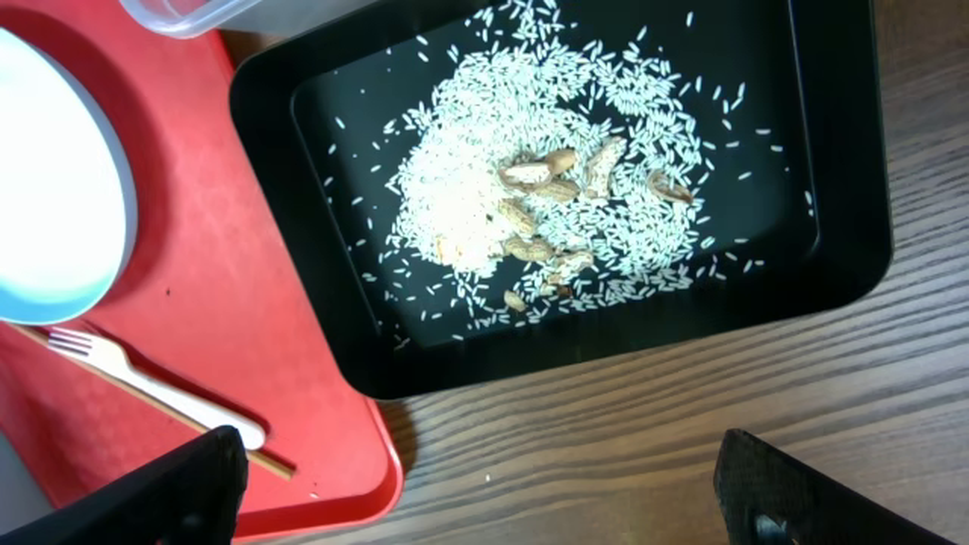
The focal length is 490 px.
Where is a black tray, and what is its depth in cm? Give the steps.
Pixel: (824, 167)
Edges: (277, 223), (880, 102)
Size in pixels = √((880 - 277)² + (223 - 102)²) = 615 px
Actual size ≈ 27.1 cm
Distance from the camera = focal length · actual size / size in pixels = 490 · 27.1 / 615 = 21.6 cm
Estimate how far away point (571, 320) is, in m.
0.278
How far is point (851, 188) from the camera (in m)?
0.219
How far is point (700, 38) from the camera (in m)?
0.225
